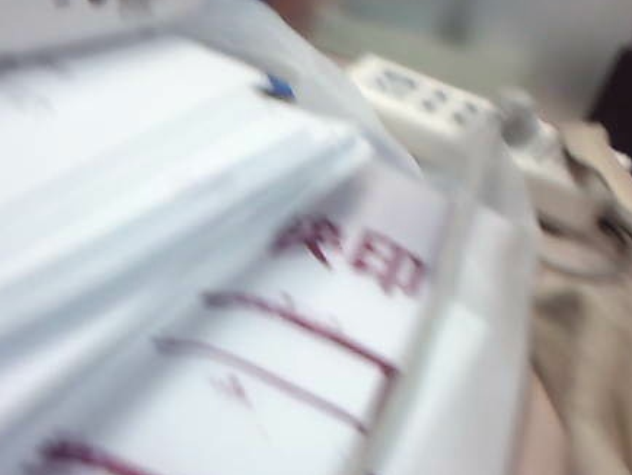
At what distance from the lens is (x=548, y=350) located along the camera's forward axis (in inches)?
12.70

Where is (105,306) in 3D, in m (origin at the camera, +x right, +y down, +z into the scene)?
(-0.067, 0.022, 0.210)

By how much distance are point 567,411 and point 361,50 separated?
1.309ft

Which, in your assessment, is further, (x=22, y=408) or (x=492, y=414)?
(x=492, y=414)

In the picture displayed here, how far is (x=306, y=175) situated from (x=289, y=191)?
1.3cm

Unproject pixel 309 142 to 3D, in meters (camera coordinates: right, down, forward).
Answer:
(-0.003, -0.043, 0.295)

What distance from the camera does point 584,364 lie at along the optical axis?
0.954ft

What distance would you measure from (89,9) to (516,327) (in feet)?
0.79

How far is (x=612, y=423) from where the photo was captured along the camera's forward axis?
27.4cm

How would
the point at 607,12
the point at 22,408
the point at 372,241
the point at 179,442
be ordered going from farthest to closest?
the point at 607,12 > the point at 372,241 > the point at 179,442 > the point at 22,408

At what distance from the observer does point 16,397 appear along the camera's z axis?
0.583 ft

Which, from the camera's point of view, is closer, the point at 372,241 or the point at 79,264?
the point at 79,264

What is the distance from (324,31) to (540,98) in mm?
198

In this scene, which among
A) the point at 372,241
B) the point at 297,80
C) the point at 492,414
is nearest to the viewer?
the point at 492,414

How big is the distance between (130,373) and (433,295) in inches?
5.42

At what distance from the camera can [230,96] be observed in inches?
11.99

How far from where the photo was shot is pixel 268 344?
0.26 m

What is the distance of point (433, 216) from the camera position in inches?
13.62

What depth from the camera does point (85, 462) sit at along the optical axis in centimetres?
20.5

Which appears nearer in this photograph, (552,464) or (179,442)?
(179,442)

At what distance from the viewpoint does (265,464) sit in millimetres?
219

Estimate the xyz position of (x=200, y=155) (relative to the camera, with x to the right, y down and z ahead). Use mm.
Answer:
(-46, -33, 261)

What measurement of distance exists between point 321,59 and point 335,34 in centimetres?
17.4
